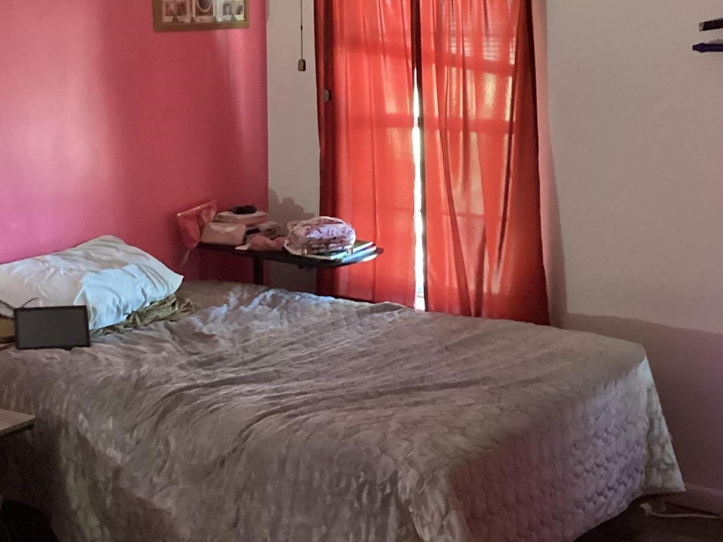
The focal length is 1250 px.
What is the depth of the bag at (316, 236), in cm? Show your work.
Endpoints: (286, 235), (356, 238)
True size ≈ 28.1 cm
Size in the image = √((356 - 286)² + (238 - 235)²) = 70 px
Depth = focal length · true size / size in the image = 1250 · 28.1 / 70 = 501.8 cm
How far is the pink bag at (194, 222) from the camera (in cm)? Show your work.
Endpoints: (177, 225), (217, 209)
True size ≈ 18.0 cm
Size in the image = √((217 - 177)² + (225 - 209)²) = 43 px
Depth = focal length · true size / size in the image = 1250 · 18.0 / 43 = 523.3 cm
